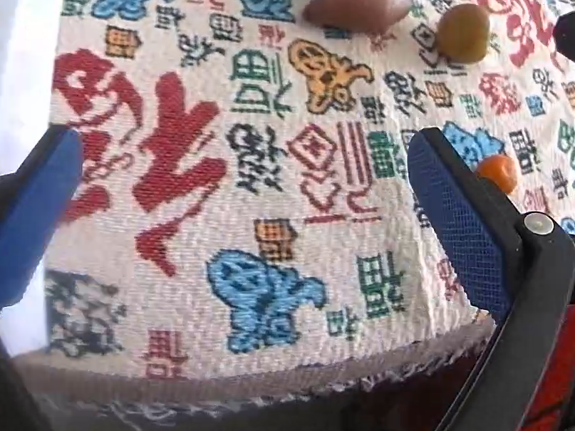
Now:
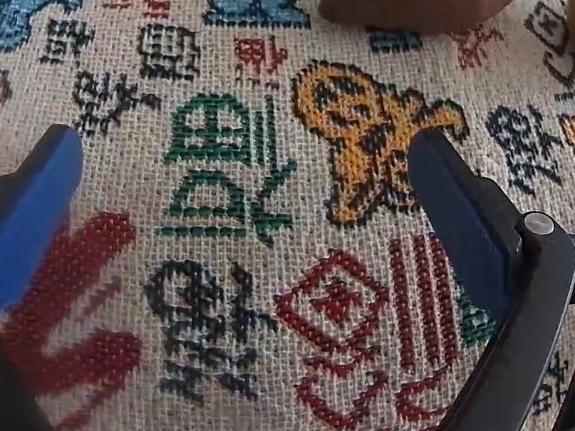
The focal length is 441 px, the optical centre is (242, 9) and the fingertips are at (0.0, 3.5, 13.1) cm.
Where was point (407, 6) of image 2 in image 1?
[345, 17]
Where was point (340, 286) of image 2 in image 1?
[314, 139]
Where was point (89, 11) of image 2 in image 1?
[179, 3]
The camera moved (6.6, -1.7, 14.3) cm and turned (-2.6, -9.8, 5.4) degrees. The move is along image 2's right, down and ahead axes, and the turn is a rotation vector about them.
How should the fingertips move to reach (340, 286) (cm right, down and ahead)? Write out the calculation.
Same point in image 1: (314, 139)
Lens distortion: too large to triangulate
Depth by eye ~ 10.4 cm
Right of the camera ~ 2.7 cm
Down from the camera ~ 7.8 cm
From the fingertips = (right, down, depth) - fingertips = (2.7, 7.8, 10.4) - (0.0, 3.5, 13.1) = (2.7, 4.3, -2.7) cm
Between the fingers? no
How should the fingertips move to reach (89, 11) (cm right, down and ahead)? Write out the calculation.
Same point in image 1: (179, 3)
Lens distortion: small
With the camera's turn undone = (179, 3) rotated by (2.6, 9.8, -5.4) degrees = (254, -15)
Parallax in x = 254 - 89 = 165 px
Pixels from centre = 254 - 242 = 12 px
Depth = (focal length * move right - pixels from centre * move ahead) / parallax = (441 * 6.6 - 12 * 14.3) / 165 = (2910.6 - 171.6) / 165 = 2739 / 165 = 16.6 cm
Right of the camera ~ -6.0 cm
Down from the camera ~ 0.1 cm
From the fingertips = (right, down, depth) - fingertips = (-6.0, 0.1, 16.6) - (0.0, 3.5, 13.1) = (-6.0, -3.4, 3.5) cm
Between the fingers? no
